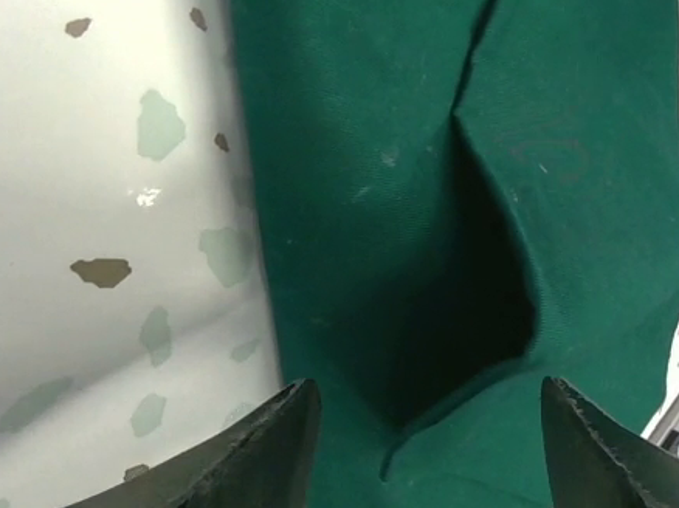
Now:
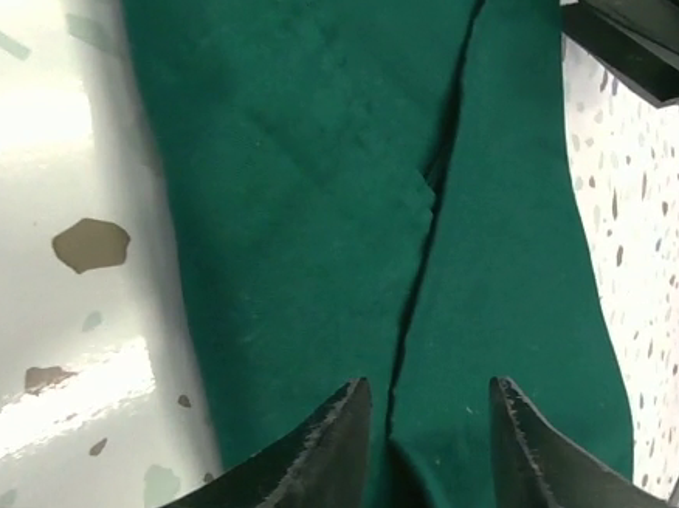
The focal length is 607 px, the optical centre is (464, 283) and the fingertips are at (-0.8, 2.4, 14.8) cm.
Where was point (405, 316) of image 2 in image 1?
[478, 25]
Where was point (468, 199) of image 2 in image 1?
out of view
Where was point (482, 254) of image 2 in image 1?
out of view
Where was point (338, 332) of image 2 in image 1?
out of view
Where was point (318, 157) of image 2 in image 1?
out of view
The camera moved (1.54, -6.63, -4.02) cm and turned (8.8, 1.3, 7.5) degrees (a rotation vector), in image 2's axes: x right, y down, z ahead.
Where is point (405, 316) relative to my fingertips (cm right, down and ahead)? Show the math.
Same point in image 1: (478, 25)
Lens distortion: small
Corrected for the turn = (478, 25) rotated by (-8.8, -1.3, -7.5) degrees = (438, 130)
Disparity in y = 130 - 316 = -186 px
Pixels from centre = 130 - 283 = -153 px
Depth = (focal length × move down - pixels from centre × move ahead) / disparity = (607 × (-6.63) - (-153) × (-4.02)) / (-186) = (-4024.41 - 615.06) / (-186) = -4639.47 / (-186) = 24.9 cm
Right of the camera = (x - centre x) × depth / focal length = (405 - 464) × 24.9 / 607 = -2.4 cm
Down from the camera = (y - centre y) × depth / focal length = (316 - 283) × 24.9 / 607 = 1.4 cm
From the fingertips = (right, down, depth) - fingertips = (-2.4, 1.4, 24.9) - (-0.8, 2.4, 14.8) = (-1.6, -1.0, 10.1) cm
If I closed now, would that point be between the fingertips? no
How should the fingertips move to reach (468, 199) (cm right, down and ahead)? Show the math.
Same point in image 1: out of view, so can't triangulate
Estimated depth ≈ 27.9 cm
Right of the camera = (x - centre x) × depth / focal length = (468 - 464) × 27.9 / 607 = 0.2 cm
Down from the camera = (y - centre y) × depth / focal length = (199 - 283) × 27.9 / 607 = -3.9 cm
From the fingertips = (right, down, depth) - fingertips = (0.2, -3.9, 27.9) - (-0.8, 2.4, 14.8) = (1.0, -6.3, 13.1) cm
If I closed now, would that point be between the fingertips? no
